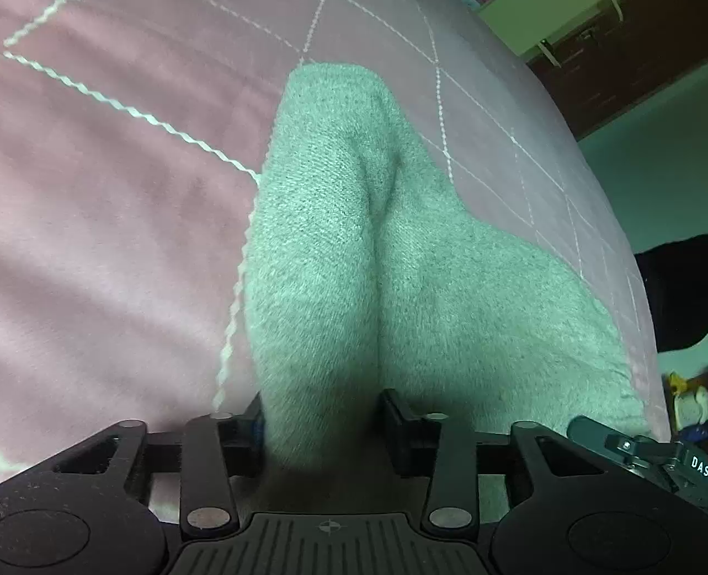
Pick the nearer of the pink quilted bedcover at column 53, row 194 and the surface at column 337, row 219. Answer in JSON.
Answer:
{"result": "pink quilted bedcover at column 53, row 194"}
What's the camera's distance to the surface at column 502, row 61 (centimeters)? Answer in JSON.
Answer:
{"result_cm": 75.9}
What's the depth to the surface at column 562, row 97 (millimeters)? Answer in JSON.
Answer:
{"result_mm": 2252}
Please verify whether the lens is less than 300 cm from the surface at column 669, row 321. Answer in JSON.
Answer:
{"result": true}
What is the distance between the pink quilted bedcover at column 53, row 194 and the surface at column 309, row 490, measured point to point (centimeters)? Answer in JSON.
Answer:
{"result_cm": 12.1}
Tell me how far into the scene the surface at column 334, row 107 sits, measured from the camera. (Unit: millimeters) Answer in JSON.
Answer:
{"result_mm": 180}
